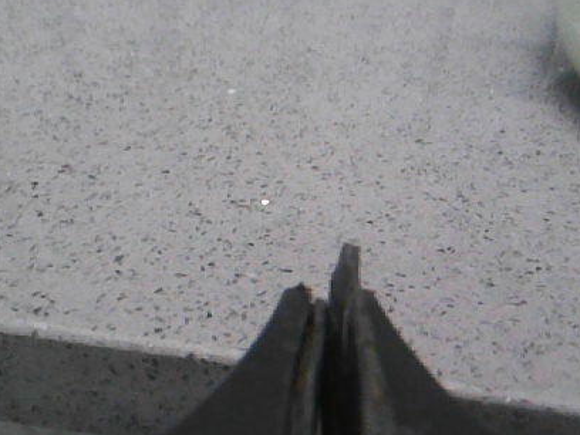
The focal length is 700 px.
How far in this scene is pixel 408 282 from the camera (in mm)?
210

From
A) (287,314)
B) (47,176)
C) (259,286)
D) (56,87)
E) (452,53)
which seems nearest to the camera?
(287,314)

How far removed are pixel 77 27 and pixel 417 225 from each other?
21.5cm

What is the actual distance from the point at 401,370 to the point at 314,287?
0.377 ft

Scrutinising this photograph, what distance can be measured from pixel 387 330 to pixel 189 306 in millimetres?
102

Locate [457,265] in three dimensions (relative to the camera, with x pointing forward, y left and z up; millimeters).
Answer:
(218, -53, -15)

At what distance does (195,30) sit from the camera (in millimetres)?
364

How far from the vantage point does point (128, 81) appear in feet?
1.014

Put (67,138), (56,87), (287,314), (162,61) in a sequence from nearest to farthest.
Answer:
(287,314)
(67,138)
(56,87)
(162,61)

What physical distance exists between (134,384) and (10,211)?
0.075 m

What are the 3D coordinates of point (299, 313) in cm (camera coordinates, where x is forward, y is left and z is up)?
(11.3, -0.2, -1.5)

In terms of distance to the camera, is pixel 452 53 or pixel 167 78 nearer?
pixel 167 78

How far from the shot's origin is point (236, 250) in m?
0.217

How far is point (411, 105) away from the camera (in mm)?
311

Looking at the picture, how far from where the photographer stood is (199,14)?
38.4 centimetres

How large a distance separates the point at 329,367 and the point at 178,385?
8.0 centimetres

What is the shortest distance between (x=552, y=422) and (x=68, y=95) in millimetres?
221

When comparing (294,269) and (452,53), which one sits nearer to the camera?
(294,269)

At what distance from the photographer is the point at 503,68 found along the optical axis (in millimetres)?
355

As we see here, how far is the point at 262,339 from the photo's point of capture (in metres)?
0.103

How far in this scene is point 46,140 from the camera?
264mm

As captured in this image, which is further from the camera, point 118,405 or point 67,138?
point 67,138

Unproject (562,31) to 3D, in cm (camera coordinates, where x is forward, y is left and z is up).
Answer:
(31.5, -12.7, 8.7)
